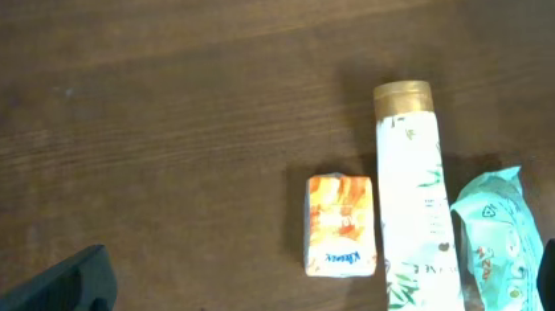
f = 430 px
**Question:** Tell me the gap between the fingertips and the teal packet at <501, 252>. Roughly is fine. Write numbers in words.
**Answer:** Ten inches.

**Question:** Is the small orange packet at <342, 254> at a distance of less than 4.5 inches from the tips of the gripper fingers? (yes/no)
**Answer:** No.

